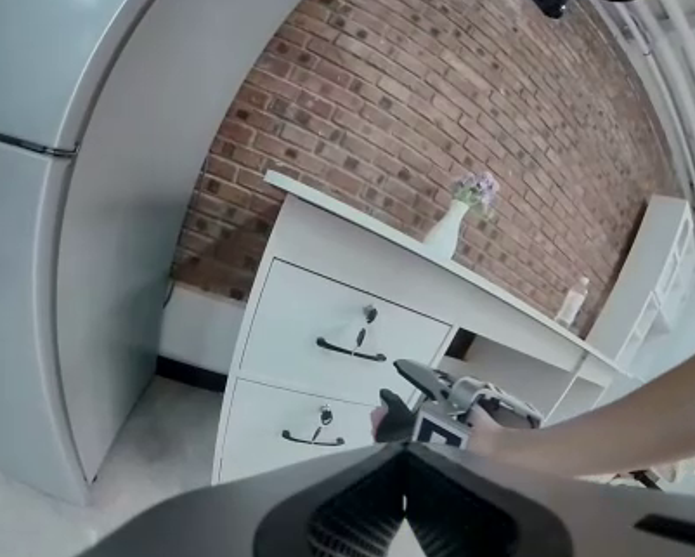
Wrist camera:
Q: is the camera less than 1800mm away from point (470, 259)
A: Yes.
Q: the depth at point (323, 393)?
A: Approximately 400mm.
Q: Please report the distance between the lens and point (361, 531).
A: Approximately 63mm.
